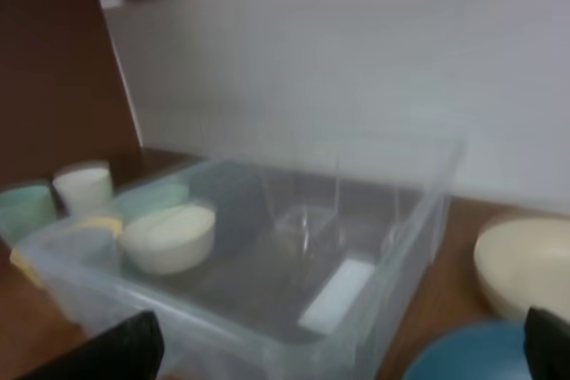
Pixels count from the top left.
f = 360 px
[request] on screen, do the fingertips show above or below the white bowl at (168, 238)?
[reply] below
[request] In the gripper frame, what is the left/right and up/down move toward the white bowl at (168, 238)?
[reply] left 17.9 cm / down 12.5 cm
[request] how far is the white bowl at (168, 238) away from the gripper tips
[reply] around 33.4 cm
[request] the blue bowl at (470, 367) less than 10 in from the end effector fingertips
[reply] yes
